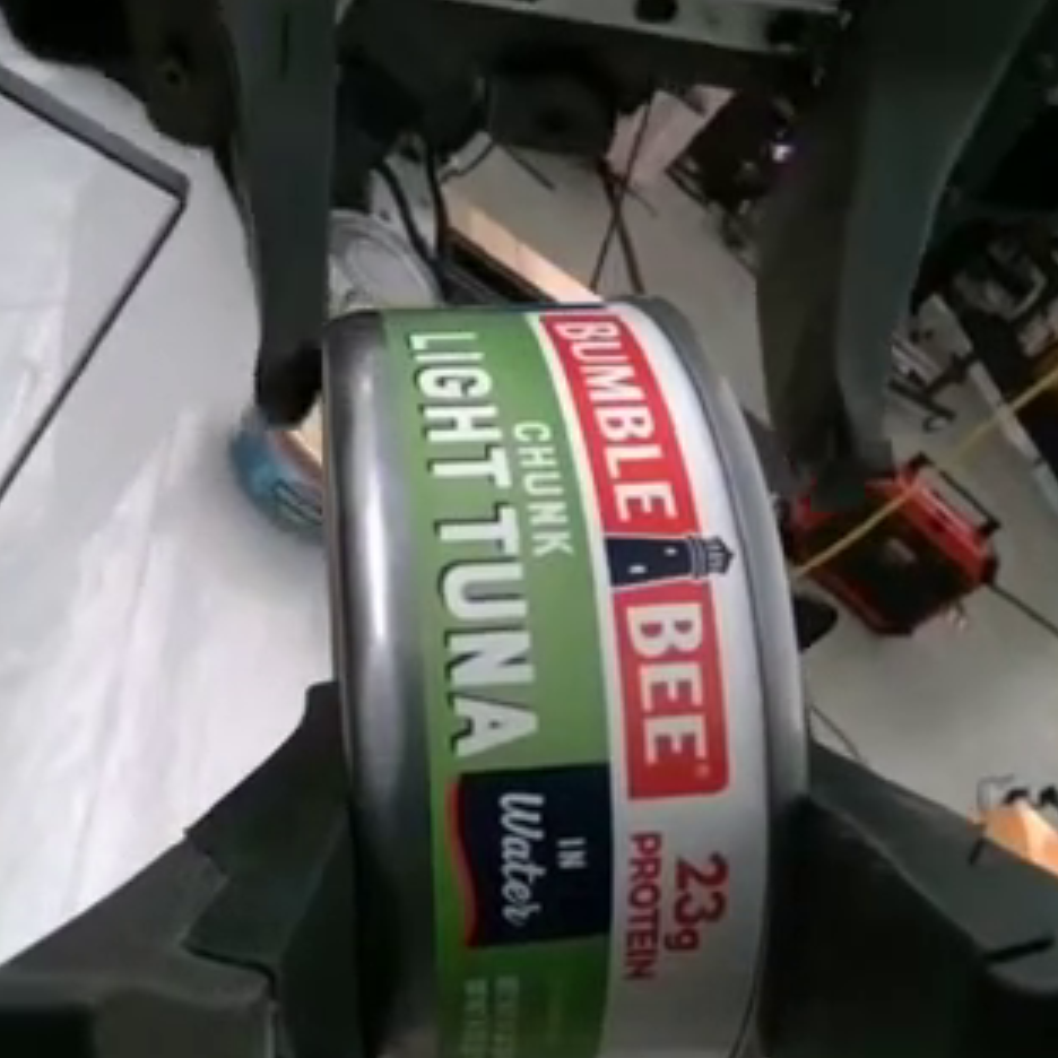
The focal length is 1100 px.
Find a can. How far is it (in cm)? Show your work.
Position in the image: (561, 618)
Edges: (348, 723), (798, 689)
Size in the image = sqrt((798 - 348)^2 + (723 - 689)^2) = 451 px
Actual size: about 3.5 cm
Depth = focal length * actual size / size in the image = 1100 * 3.5 / 451 = 8.5 cm
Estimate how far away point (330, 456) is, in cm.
9.3
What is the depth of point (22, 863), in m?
0.33
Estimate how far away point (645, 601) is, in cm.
8.5
